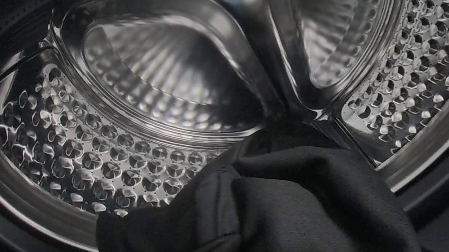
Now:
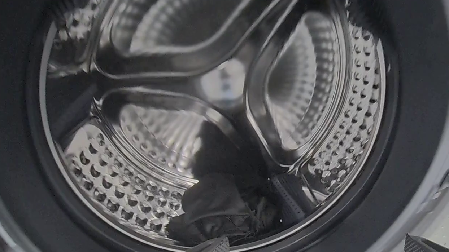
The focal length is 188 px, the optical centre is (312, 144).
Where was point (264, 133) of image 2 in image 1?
[290, 55]
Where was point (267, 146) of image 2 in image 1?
[294, 75]
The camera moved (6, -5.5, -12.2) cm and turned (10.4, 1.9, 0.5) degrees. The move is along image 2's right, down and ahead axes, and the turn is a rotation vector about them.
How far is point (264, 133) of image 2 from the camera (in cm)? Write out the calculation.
Match in image 1: (290, 55)
Lens distortion: too large to triangulate
Estimated depth ≈ 38.1 cm
